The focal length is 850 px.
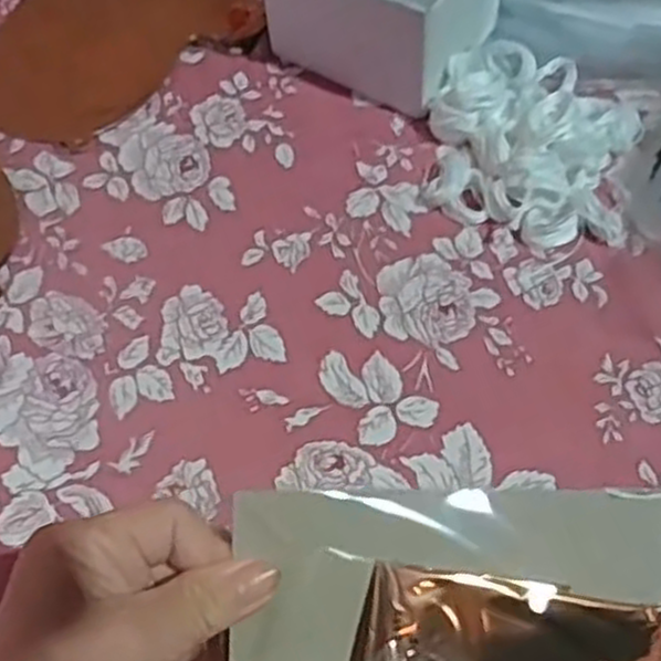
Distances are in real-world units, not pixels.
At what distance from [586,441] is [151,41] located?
0.381 metres

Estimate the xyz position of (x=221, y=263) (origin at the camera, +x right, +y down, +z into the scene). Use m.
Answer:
(-0.060, -0.035, 0.479)

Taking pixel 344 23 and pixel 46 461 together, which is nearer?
pixel 46 461

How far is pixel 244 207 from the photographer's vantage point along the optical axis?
504mm

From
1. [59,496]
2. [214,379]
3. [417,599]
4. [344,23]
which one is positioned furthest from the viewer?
[344,23]

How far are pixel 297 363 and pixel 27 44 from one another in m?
0.309

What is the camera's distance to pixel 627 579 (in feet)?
0.990

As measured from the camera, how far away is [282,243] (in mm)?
489

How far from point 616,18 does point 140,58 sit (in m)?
0.306

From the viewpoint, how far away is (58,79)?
0.566 m

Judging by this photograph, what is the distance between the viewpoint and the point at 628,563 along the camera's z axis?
0.302 meters

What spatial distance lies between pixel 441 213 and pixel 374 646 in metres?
0.281

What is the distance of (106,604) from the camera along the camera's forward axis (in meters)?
0.254

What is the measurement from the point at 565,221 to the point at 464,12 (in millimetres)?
138

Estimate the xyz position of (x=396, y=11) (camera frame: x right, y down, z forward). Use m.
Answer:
(0.034, -0.167, 0.493)

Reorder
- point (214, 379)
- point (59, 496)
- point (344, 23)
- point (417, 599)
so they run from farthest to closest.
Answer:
point (344, 23), point (214, 379), point (59, 496), point (417, 599)

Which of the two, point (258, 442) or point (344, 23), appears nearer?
point (258, 442)

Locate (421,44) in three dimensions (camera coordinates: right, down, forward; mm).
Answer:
(49, -153, 501)

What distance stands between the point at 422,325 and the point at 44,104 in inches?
11.08

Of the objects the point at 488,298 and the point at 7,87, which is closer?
the point at 488,298

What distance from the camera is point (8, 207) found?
49.6 cm

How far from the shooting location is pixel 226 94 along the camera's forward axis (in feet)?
1.833

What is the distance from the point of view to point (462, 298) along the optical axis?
0.466 metres
